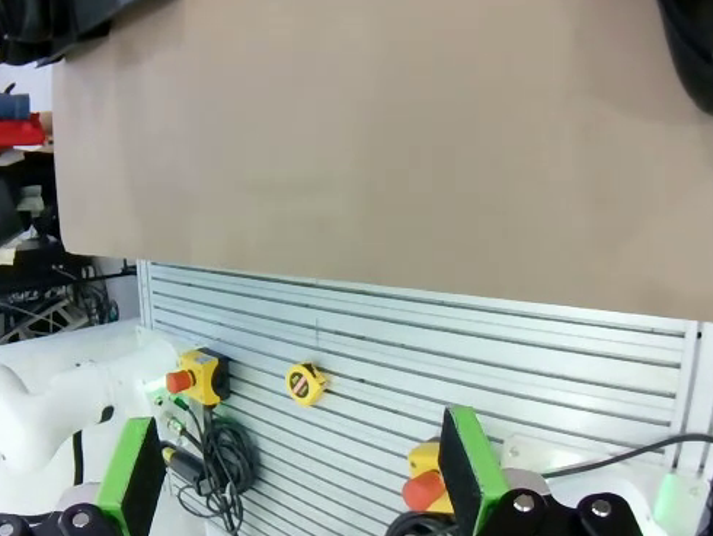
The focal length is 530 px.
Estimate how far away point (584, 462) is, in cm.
47.7
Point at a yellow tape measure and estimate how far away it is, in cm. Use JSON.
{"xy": [307, 382], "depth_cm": 74.1}
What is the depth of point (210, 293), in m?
0.921
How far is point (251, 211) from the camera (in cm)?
59.6
